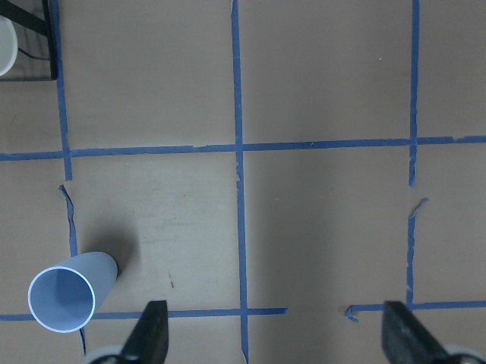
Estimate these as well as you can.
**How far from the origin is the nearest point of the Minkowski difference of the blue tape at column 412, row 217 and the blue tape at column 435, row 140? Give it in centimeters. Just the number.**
7.4

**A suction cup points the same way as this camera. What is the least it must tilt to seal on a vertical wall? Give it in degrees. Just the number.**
83

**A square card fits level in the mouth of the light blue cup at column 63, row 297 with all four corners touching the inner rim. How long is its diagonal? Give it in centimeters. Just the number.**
7.6

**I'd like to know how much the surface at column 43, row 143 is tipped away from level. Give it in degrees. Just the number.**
0

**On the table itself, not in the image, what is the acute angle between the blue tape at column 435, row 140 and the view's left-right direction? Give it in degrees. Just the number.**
0

